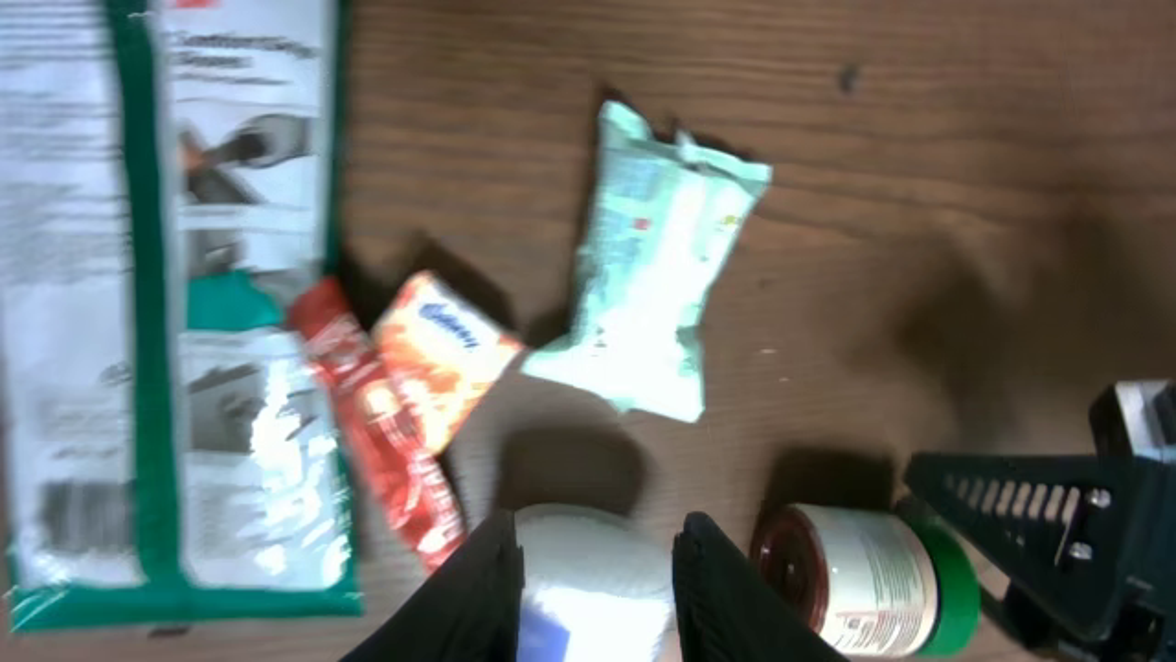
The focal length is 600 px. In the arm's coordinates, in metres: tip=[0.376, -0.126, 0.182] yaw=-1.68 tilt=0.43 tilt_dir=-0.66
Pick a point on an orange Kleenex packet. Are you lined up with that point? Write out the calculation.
Orange Kleenex packet: at (447, 350)
Spot straight below the gripper: (500, 375)
Offset right in the image ≈ -0.022 m
Offset up in the image ≈ 0.012 m
Image right, in the arm's axes = (cos(yaw), sin(yaw)) = (cos(-1.68), sin(-1.68)) = (-0.109, -0.994)
Image up, in the arm's axes = (-sin(yaw), cos(yaw)) = (0.994, -0.109)
Move = offset right * image right + offset up * image up = -0.022 * (-0.109, -0.994) + 0.012 * (0.994, -0.109) = (0.014, 0.021) m
Goal = tip + move = (0.376, -0.126) + (0.014, 0.021) = (0.390, -0.105) m
Length of the move = sqrt(0.014^2 + 0.021^2) = 0.025 m
Lined up (within 0.02 m)? 0.025 >= 0.02, so no
